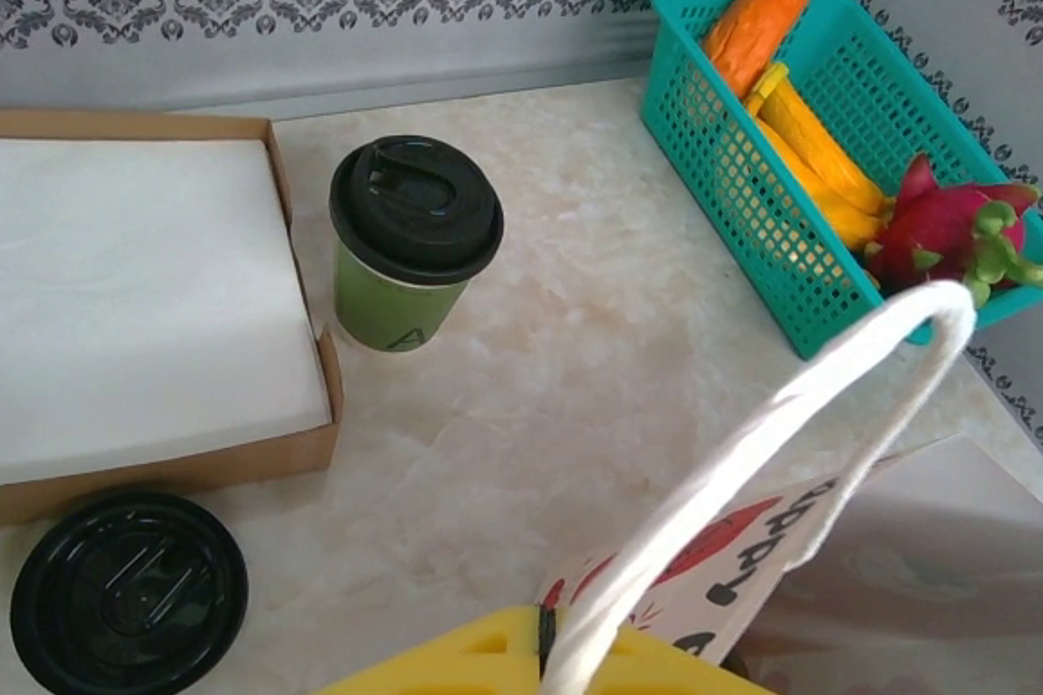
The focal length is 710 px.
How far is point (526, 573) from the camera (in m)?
0.406
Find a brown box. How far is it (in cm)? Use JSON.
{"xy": [304, 452], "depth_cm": 36.2}
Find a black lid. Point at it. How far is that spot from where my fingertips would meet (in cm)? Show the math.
Where the fingertips would meet: pixel (548, 646), depth ≈ 9.4 cm
Black lid: pixel (130, 596), depth ≈ 31.3 cm
Forward = object depth - fingertip depth = 31.3 - 9.4 = 21.9 cm
Right of the fingertips ≈ -18.4 cm
Down from the fingertips ≈ 5.9 cm
Total distance = sqrt(forward^2 + right^2 + down^2) = sqrt(21.9^2 + (-18.4)^2 + 5.9^2) = 29.2 cm
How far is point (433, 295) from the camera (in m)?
0.365
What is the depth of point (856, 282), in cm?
47.1
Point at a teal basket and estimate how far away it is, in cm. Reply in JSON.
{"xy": [885, 114], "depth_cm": 66.3}
